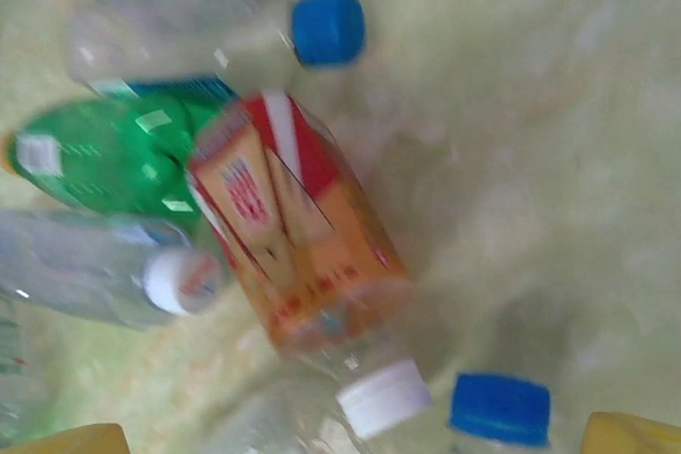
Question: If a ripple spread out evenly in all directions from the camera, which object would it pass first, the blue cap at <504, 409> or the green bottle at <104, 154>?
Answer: the blue cap

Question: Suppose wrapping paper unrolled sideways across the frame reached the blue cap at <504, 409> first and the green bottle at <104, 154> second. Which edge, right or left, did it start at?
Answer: right

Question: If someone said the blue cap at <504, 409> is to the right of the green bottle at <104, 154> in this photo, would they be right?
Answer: yes

